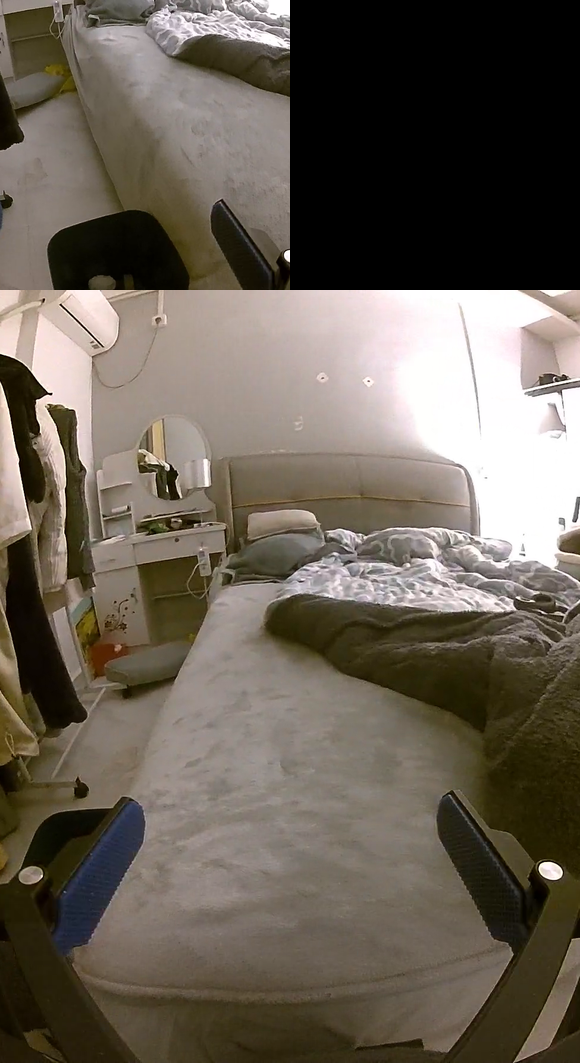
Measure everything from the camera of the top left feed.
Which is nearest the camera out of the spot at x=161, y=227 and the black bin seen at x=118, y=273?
The closer one is the spot at x=161, y=227.
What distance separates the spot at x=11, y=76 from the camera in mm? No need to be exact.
1565 mm from the camera.
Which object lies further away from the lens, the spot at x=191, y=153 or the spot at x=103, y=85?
The spot at x=103, y=85 is more distant.
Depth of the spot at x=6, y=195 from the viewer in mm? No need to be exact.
Estimated at 805 mm.
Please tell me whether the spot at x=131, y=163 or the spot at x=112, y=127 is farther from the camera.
It's the spot at x=112, y=127.
